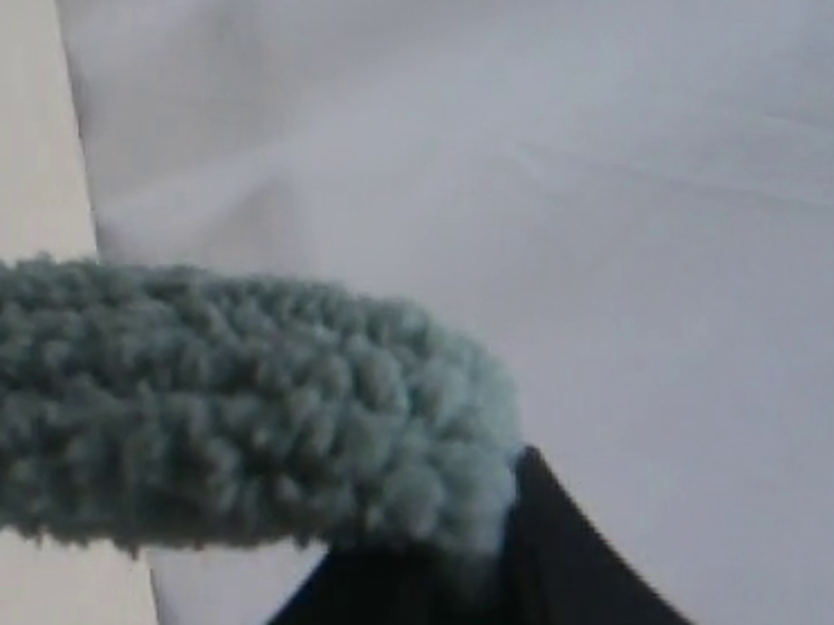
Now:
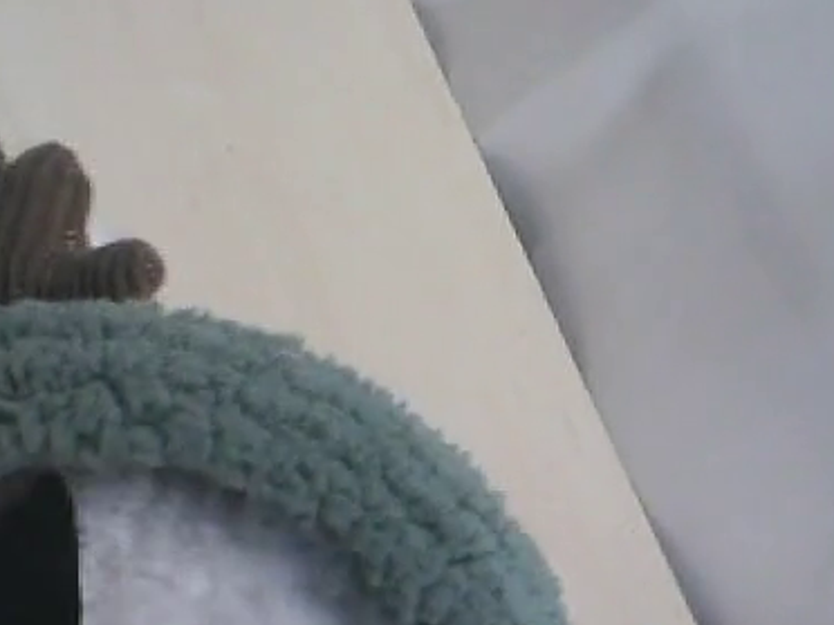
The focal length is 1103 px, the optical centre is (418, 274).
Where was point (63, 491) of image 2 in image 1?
on the gripper
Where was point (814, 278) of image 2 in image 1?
hidden
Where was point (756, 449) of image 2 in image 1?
hidden
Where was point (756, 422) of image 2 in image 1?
hidden
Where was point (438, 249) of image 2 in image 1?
hidden
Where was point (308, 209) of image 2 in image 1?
out of view
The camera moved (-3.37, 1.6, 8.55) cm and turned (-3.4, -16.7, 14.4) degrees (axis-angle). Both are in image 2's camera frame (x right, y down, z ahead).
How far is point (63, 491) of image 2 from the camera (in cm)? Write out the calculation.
Same point in image 1: it moves with the camera, so can't triangulate
Depth by eye ≈ 11.8 cm
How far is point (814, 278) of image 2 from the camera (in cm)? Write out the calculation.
Same point in image 1: hidden, so can't triangulate
Depth by eye ≈ 45.0 cm
